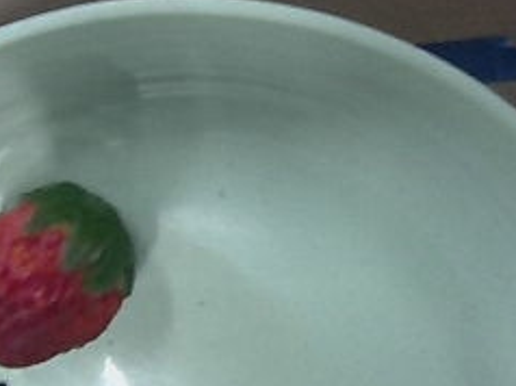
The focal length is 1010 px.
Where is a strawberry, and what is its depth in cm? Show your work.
Position in the image: (50, 261)
Edge pixels: (24, 195), (75, 347)
Size in the image = sqrt((75 - 24)^2 + (347 - 195)^2) = 160 px
Physical size: about 3.1 cm
Distance = focal length * physical size / size in the image = 1010 * 3.1 / 160 = 19.6 cm
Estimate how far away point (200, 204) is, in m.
0.208
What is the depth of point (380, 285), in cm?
21.0
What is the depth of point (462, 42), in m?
0.203
